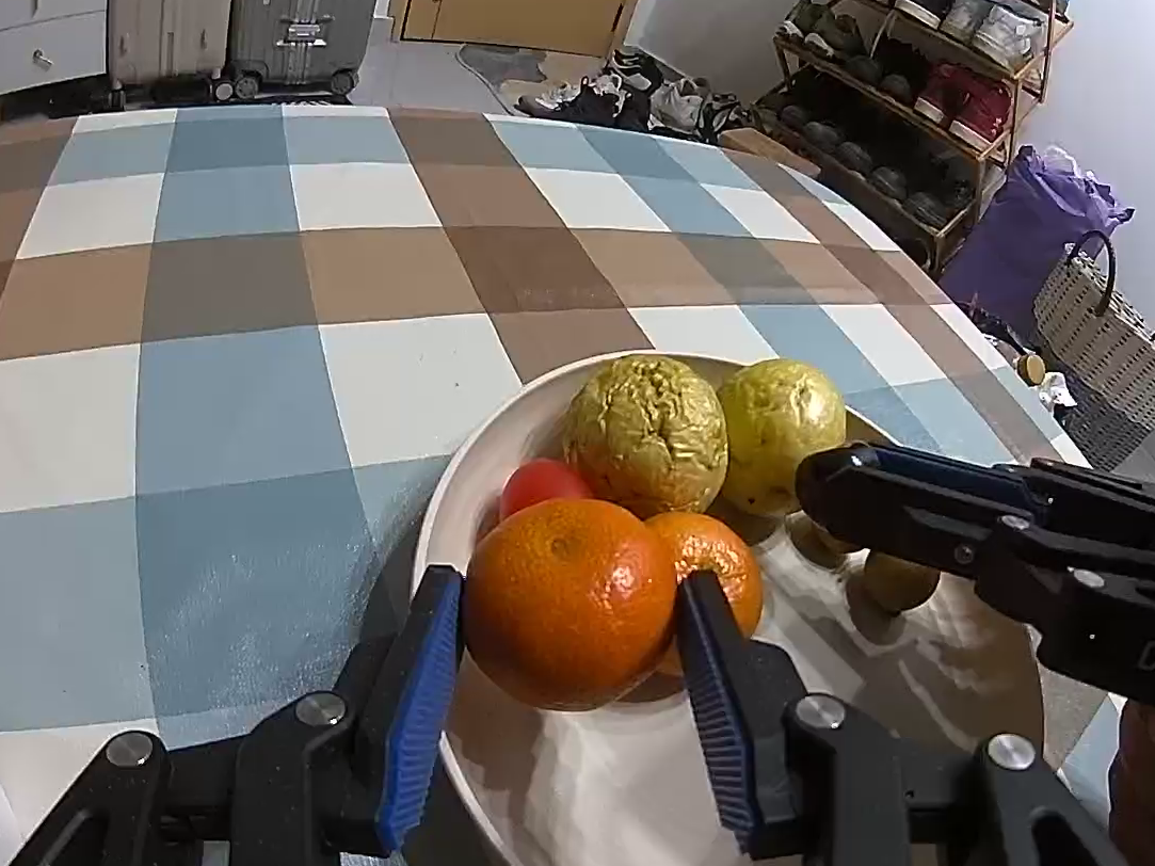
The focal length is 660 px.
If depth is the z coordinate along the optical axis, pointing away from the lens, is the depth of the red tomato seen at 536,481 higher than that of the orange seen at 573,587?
yes

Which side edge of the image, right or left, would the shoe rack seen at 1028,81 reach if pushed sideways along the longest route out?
left

